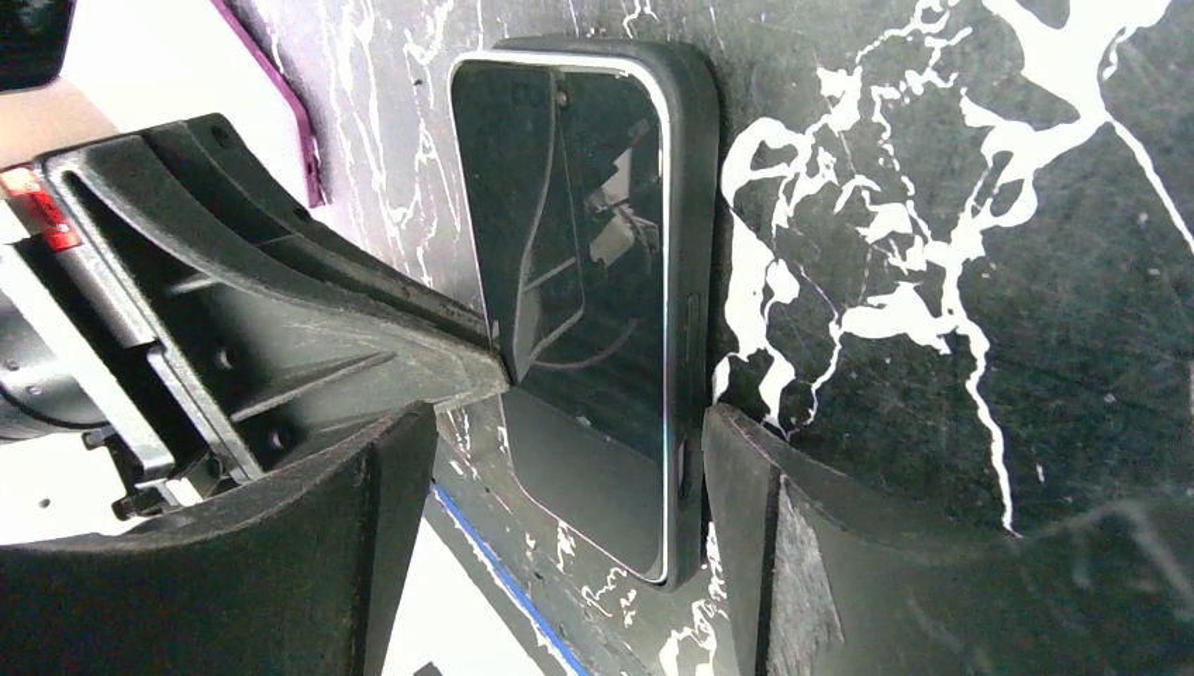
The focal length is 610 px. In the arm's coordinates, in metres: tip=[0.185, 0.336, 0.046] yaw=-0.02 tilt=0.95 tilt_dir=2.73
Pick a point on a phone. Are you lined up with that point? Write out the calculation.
Phone: at (586, 120)
Spot straight below the gripper: (615, 392)
Gap right in the image ≈ -0.010 m
Gap up in the image ≈ 0.066 m
Image right, in the arm's axes = (cos(yaw), sin(yaw)) = (cos(-0.02), sin(-0.02)) = (1.000, -0.020)
Image up, in the arm's axes = (-sin(yaw), cos(yaw)) = (0.020, 1.000)
Move = gap right × image right + gap up × image up = -0.010 × (1.000, -0.020) + 0.066 × (0.020, 1.000) = (-0.009, 0.066) m
Goal = tip + move = (0.185, 0.336) + (-0.009, 0.066) = (0.176, 0.402) m
Length of the move = √((-0.009)² + 0.066²) = 0.067 m
Lined up (within 0.02 m)? 0.067 ≥ 0.02, so no
